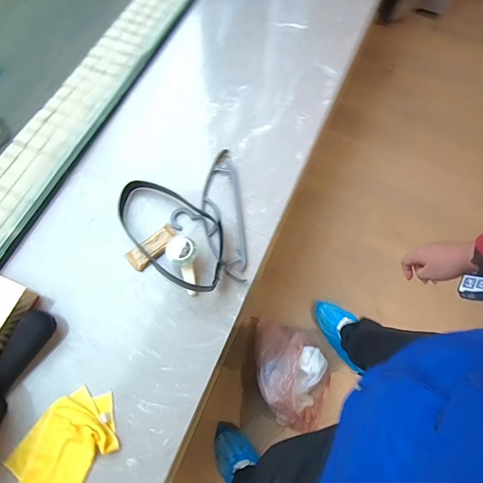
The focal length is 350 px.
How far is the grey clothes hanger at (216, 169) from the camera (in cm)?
95.2
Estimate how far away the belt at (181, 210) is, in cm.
91.3
